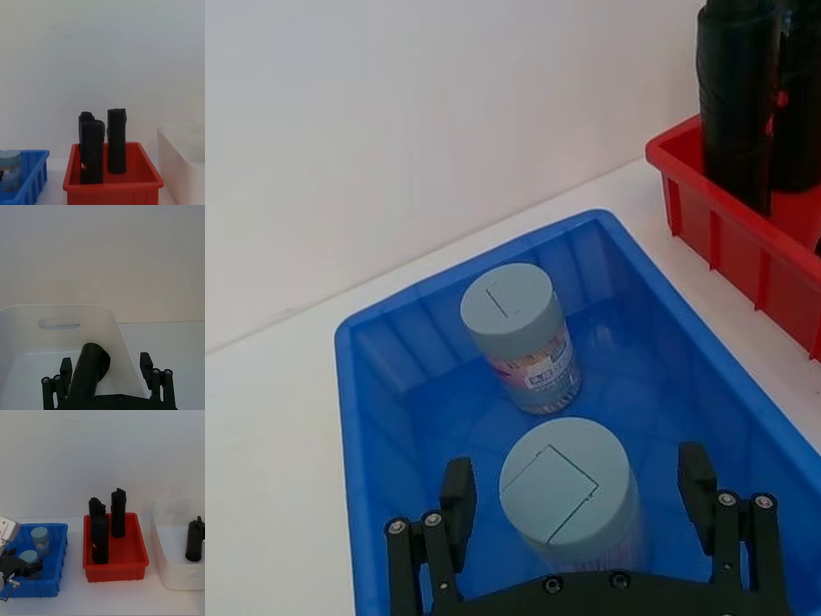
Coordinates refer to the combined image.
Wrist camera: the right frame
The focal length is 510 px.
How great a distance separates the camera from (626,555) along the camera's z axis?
18.8 centimetres

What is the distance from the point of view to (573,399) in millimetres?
292

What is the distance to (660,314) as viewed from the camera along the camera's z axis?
0.25 meters

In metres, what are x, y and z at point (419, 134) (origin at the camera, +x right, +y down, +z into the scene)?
(-0.068, -0.127, 0.375)

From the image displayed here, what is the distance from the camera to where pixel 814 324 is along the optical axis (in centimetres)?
25.4

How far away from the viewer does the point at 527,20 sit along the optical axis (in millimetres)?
349

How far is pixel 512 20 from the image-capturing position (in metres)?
0.35

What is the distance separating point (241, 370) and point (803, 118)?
1.445 ft

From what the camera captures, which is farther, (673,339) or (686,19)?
(686,19)

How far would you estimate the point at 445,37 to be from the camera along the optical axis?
34.1 cm

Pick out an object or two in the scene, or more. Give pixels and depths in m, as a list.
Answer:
- blue box (758, 438): 0.193 m

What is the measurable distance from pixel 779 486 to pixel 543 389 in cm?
11.9

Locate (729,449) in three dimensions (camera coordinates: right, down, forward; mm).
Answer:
(102, 67, 231)

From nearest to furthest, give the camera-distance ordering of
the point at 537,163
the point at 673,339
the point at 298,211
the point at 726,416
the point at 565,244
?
the point at 726,416
the point at 673,339
the point at 565,244
the point at 298,211
the point at 537,163

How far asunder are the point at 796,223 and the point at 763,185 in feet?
0.18

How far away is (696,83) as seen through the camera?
421mm

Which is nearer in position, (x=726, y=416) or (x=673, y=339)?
(x=726, y=416)

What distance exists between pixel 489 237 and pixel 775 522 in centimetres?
32.6
